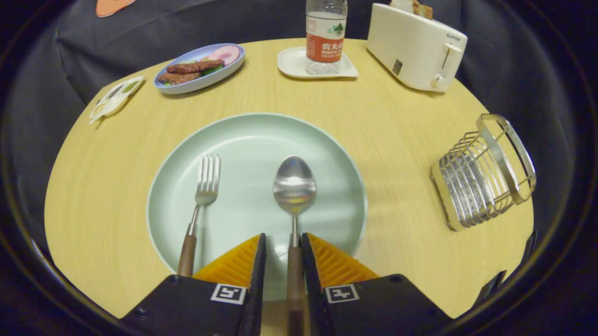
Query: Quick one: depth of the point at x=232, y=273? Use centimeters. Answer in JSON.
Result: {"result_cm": 8.8}
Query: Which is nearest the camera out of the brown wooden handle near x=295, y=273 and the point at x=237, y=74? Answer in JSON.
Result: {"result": "brown wooden handle near x=295, y=273"}
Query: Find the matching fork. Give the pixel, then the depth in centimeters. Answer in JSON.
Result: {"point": [200, 204], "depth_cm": 16.3}
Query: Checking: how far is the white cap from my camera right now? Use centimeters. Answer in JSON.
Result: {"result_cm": null}
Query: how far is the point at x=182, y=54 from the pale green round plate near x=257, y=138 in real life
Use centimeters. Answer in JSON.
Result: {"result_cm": 59.2}
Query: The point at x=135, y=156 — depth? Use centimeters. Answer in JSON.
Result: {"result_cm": 20.2}
